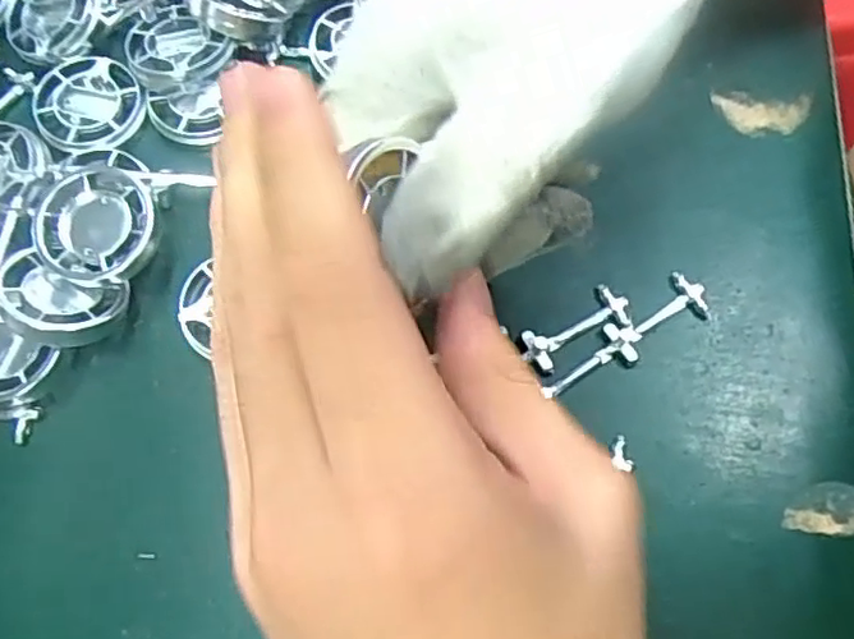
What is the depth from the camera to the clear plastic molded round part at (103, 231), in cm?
25.0
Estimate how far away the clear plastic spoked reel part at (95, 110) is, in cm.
28.0
